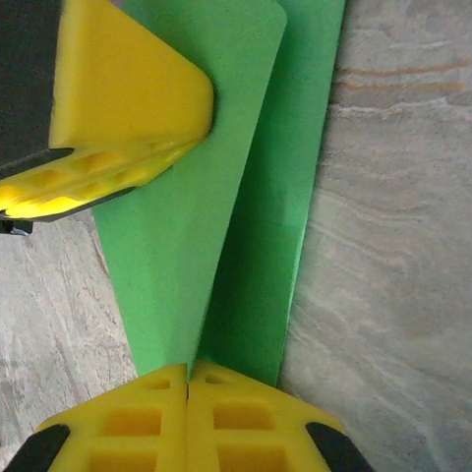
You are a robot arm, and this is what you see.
To point the jaws dead-on at the green sheet located at (163, 231), how much should they move horizontally and vertically in the end effector's frame?
(1) left: 7mm, up: 24mm
(2) left: 7mm, down: 24mm
Answer: 1
Let me know the depth of the green sheet located at (163, 231).
(1) 75mm
(2) 116mm
Answer: 2
